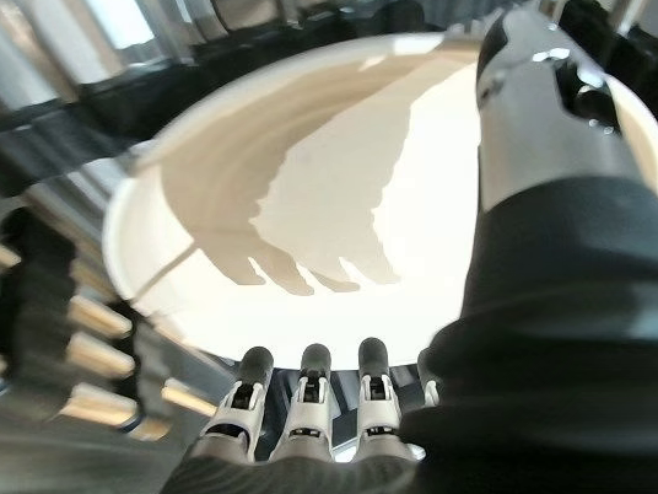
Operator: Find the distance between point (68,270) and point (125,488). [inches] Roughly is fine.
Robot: 5 inches
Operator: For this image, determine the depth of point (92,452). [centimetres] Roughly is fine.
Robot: 17 centimetres
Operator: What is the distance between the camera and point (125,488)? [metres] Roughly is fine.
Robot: 0.18 metres
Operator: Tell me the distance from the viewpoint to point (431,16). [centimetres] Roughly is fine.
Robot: 12 centimetres
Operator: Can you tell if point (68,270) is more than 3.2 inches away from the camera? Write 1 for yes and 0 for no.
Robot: 1
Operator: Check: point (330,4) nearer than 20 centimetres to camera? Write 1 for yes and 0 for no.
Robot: 1
